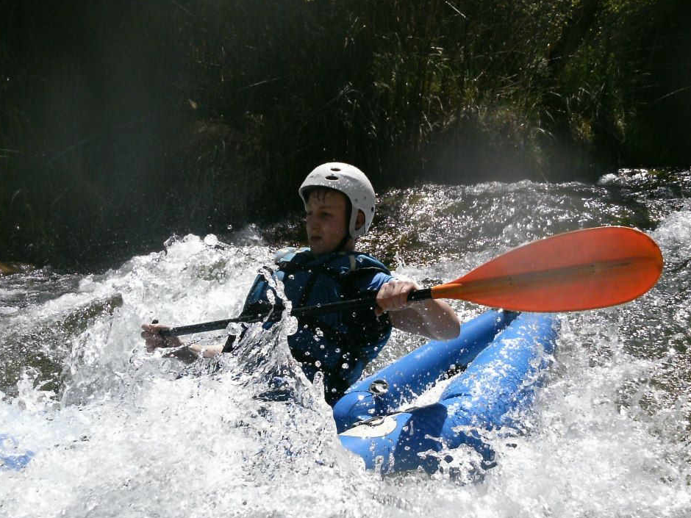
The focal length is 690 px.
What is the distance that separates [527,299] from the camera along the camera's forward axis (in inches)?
110

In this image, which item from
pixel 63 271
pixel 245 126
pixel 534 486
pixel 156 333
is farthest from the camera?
pixel 245 126

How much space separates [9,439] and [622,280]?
2.36 meters

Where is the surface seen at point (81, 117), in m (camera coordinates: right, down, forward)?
(-2.58, -1.38, 6.78)

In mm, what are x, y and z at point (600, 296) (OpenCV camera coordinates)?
(989, 145, 2686)

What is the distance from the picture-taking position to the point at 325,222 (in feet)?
9.30

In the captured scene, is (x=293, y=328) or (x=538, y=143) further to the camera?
(x=538, y=143)

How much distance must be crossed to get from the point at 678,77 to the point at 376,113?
3606mm

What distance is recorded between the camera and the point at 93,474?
2359mm

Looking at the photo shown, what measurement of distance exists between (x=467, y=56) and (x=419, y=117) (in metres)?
1.05

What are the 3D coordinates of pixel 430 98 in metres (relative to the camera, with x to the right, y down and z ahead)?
(0.81, -1.52, 6.59)

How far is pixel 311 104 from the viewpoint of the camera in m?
6.62

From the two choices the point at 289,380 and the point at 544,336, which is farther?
the point at 544,336

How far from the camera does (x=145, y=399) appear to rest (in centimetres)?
271

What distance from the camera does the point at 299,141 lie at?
21.2 ft

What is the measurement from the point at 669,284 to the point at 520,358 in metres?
1.76

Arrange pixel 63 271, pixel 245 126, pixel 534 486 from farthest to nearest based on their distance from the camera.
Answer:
pixel 245 126 → pixel 63 271 → pixel 534 486

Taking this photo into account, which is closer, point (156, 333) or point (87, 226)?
point (156, 333)

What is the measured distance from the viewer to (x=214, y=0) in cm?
702

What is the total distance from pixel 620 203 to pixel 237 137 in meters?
3.42

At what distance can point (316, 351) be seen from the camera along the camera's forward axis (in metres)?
2.65

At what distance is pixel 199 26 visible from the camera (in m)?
7.00

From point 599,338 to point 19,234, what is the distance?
15.4 feet
